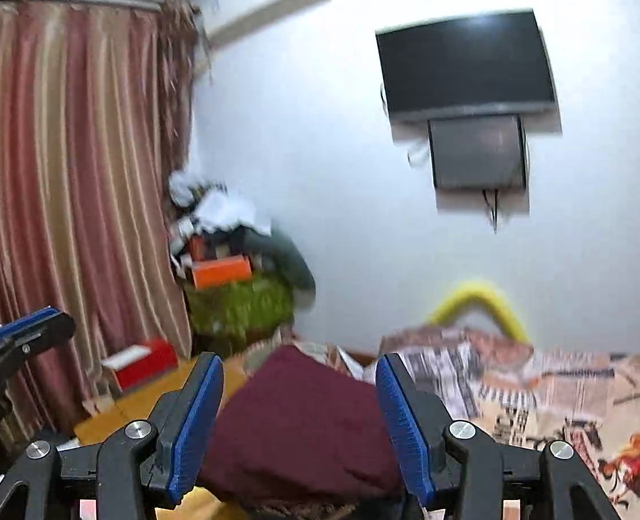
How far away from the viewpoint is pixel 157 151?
1840 millimetres

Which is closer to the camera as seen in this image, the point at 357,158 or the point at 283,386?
the point at 283,386

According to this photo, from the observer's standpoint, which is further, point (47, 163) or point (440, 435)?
point (47, 163)

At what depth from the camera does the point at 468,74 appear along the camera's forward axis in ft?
3.95

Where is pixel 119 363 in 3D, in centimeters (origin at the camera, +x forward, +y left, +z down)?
(104.5, 69.2, 35.7)

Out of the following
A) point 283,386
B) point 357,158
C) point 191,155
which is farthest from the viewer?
point 191,155

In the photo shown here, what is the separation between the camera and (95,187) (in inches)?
58.76

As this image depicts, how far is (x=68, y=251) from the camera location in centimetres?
135.6

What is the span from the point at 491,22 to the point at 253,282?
164.9 centimetres

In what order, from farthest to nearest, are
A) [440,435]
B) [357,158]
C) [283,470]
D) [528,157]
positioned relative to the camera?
[357,158]
[528,157]
[283,470]
[440,435]

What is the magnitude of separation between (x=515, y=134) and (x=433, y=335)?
35.38 inches

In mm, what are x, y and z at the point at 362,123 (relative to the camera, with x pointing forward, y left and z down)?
(1578, -205, -647)

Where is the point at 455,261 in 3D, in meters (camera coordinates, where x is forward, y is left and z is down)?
(1.487, -0.603, 0.002)

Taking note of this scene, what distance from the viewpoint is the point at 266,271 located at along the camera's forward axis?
1804 mm

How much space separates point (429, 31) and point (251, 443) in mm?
1582

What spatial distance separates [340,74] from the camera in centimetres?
156.9

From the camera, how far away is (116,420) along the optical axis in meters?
0.75

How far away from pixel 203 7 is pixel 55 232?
176.0 centimetres

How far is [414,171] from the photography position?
150.2 cm

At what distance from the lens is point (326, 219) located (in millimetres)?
1798

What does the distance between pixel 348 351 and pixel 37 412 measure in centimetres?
172.9

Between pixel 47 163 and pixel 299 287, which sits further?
pixel 299 287

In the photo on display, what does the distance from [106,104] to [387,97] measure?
1.44 meters
